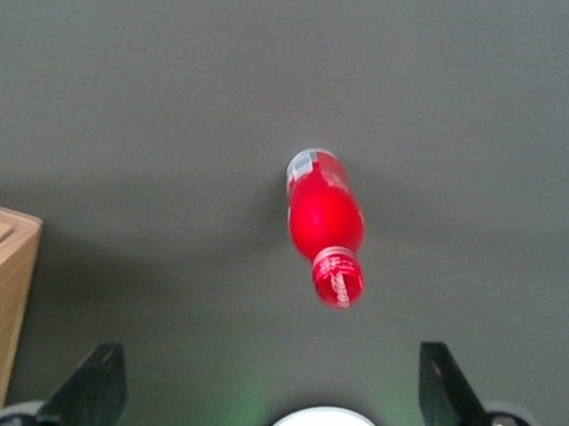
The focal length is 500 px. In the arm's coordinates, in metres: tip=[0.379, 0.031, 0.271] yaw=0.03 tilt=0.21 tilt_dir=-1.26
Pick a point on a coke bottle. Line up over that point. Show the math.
Coke bottle: pixel (325, 214)
Where the gripper would land: (267, 134)
Offset right in the picture ≈ 0.037 m
Offset up in the picture ≈ -0.028 m
Picture right, in the arm's axes = (cos(yaw), sin(yaw)) = (cos(0.03), sin(0.03)) = (1.000, 0.030)
Picture up, in the arm's axes = (-sin(yaw), cos(yaw)) = (-0.030, 1.000)
Move = offset right × picture right + offset up × picture up = 0.037 × (1.000, 0.030) + (-0.028) × (-0.030, 1.000) = (0.038, -0.027) m
Target = tip + move = (0.379, 0.031) + (0.038, -0.027) = (0.417, 0.004) m
Distance to move = √(0.038² + (-0.027)²) = 0.047 m
Lined up before the move (within 0.02 m)? 0.047 ≥ 0.02, so no
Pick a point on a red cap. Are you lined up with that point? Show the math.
Red cap: pixel (337, 269)
Where the gripper would land: (267, 134)
Offset right in the picture ≈ 0.039 m
Offset up in the picture ≈ -0.042 m
Picture right, in the arm's axes = (cos(yaw), sin(yaw)) = (cos(0.03), sin(0.03)) = (1.000, 0.030)
Picture up, in the arm's axes = (-sin(yaw), cos(yaw)) = (-0.030, 1.000)
Move = offset right × picture right + offset up × picture up = 0.039 × (1.000, 0.030) + (-0.042) × (-0.030, 1.000) = (0.040, -0.041) m
Target = tip + move = (0.379, 0.031) + (0.040, -0.041) = (0.419, -0.010) m
Distance to move = √(0.040² + (-0.041)²) = 0.057 m
Lined up (within 0.02 m)? 0.057 ≥ 0.02, so no
